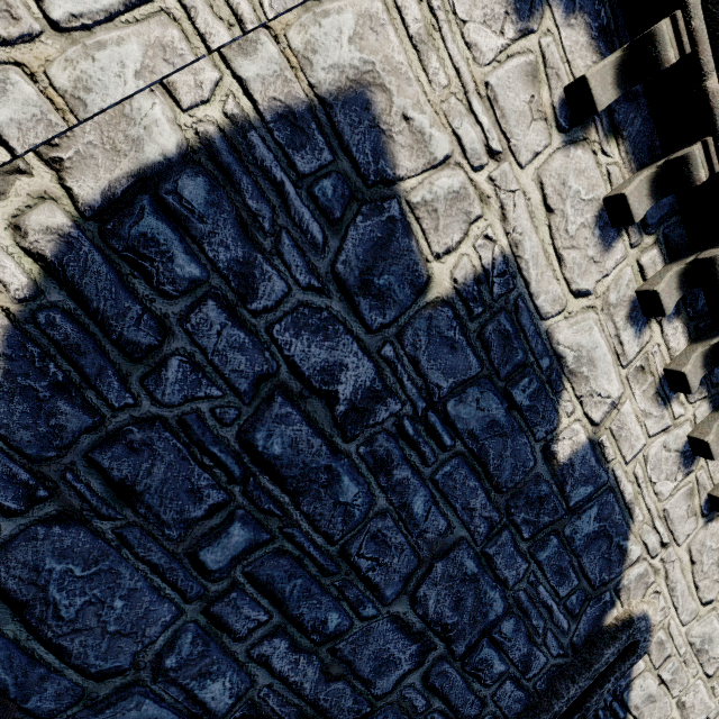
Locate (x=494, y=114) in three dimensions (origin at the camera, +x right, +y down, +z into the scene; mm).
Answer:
(1082, -1962, 2873)

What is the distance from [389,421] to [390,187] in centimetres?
186

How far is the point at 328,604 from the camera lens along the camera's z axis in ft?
10.3

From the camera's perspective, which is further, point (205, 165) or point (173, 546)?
point (173, 546)

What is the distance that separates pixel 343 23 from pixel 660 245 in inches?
139

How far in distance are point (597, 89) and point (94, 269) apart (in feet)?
13.0

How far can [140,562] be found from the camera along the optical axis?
8.57 feet

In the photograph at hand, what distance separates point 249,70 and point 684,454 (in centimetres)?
580

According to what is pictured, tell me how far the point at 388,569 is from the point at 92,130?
3913mm

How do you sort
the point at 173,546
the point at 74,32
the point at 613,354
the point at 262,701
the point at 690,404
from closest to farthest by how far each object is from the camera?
the point at 74,32
the point at 173,546
the point at 262,701
the point at 613,354
the point at 690,404

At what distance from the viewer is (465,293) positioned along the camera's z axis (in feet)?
10.0

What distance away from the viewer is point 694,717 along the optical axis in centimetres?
531

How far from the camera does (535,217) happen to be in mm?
3137

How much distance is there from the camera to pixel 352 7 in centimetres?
244

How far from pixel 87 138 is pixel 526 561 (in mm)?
5071

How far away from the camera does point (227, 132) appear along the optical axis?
7.68ft

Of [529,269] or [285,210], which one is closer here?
[285,210]

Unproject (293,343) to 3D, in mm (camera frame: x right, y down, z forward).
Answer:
(-491, -122, 2688)

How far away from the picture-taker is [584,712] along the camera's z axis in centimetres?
427

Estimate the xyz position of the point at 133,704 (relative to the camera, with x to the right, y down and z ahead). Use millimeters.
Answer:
(-1739, 2654, 2762)

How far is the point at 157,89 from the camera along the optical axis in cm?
220

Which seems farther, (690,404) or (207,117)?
(690,404)

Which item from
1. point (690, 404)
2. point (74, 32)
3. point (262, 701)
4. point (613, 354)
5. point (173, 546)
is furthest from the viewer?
point (690, 404)
